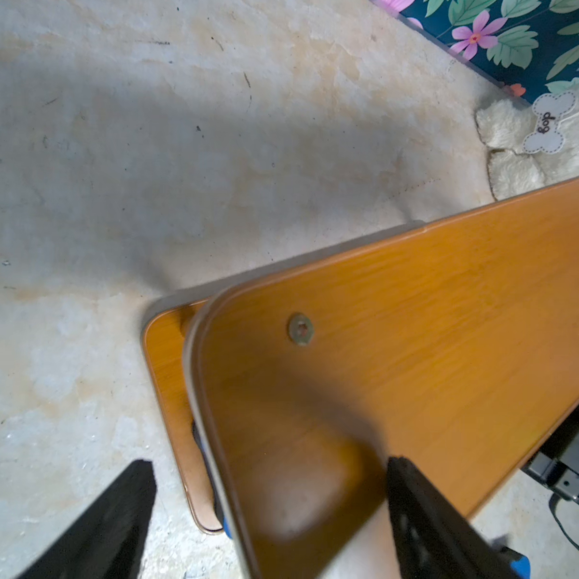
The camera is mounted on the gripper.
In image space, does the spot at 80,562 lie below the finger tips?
Yes.
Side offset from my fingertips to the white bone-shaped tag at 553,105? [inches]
Just about 11.3 inches right.
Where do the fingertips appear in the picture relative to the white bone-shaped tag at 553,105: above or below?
The fingertips appear below the white bone-shaped tag at 553,105 in the picture.
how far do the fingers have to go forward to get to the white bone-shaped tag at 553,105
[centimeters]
The white bone-shaped tag at 553,105: 31.6 centimeters.
